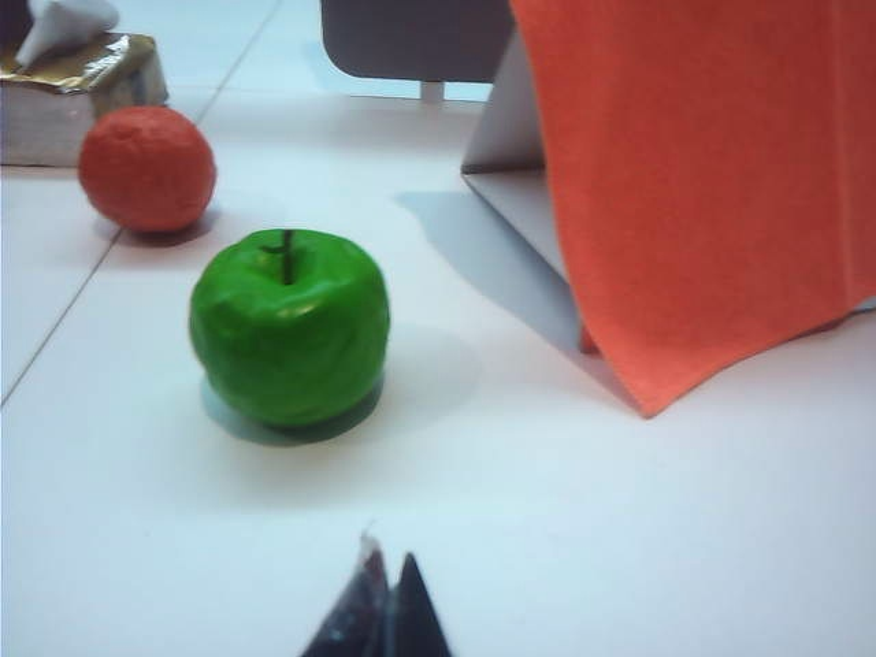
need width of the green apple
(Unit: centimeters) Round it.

8

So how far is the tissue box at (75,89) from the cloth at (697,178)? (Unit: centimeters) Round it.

39

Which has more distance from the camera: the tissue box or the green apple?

tissue box

